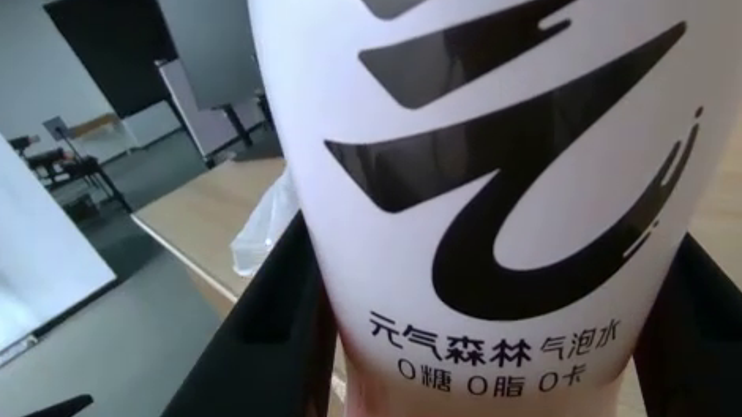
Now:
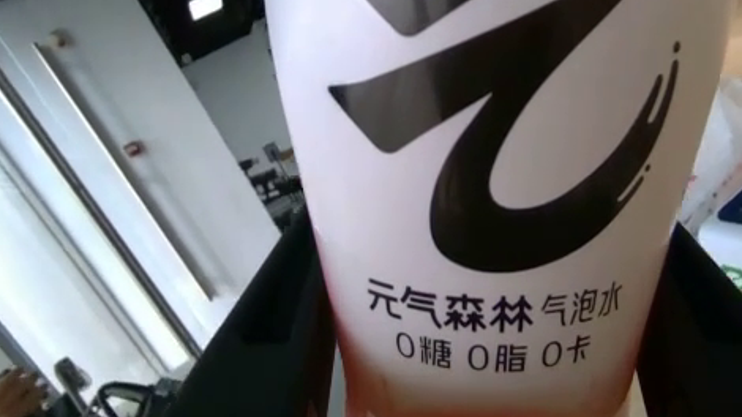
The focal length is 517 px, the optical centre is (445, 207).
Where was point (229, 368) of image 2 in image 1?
on the gripper
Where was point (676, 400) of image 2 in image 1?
on the gripper
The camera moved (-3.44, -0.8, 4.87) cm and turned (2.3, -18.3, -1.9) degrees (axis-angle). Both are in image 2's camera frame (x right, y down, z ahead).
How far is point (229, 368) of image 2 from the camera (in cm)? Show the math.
In image 1: it moves with the camera, so can't triangulate
Depth by eye ~ 7.3 cm
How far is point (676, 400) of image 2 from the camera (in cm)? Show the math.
In image 1: it moves with the camera, so can't triangulate
Depth by eye ~ 8.1 cm
